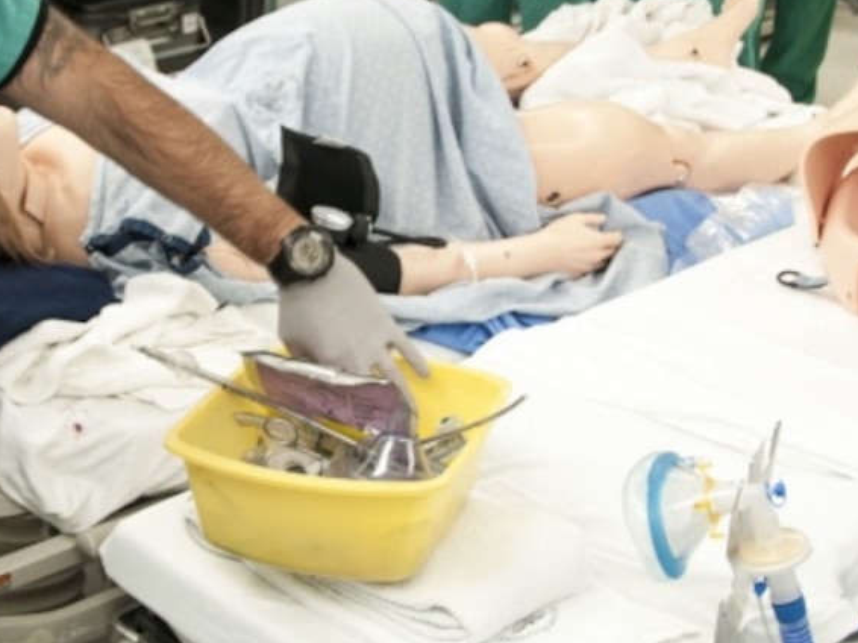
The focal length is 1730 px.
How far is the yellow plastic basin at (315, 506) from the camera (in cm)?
148.7
